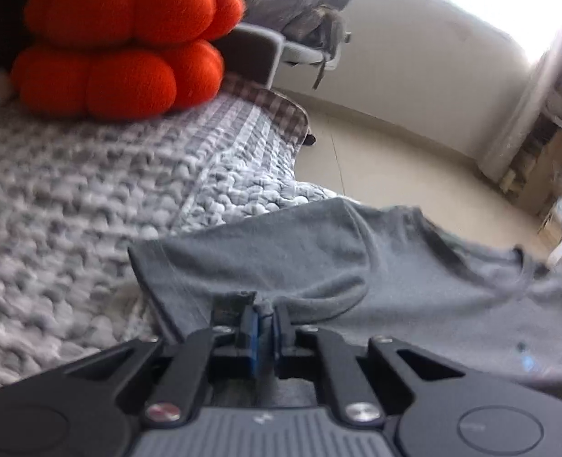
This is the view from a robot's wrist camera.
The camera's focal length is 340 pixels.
Looking at this photo, what's the depth of the point at 334,302 in meters? Reply in plain English. Somewhere near 0.22 metres.
Tell me the distance between the point at 405,138 and the point at 431,23. Answer in meters. Reply in plain English. About 0.86 metres apart.
Do you think the point at 74,62 or the point at 405,138 is closer to the camera? Reply in plain English. The point at 74,62.
Now find how far the point at 74,62 is from the point at 334,302. Answer in meters. Reply in plain English. Approximately 0.44 metres.
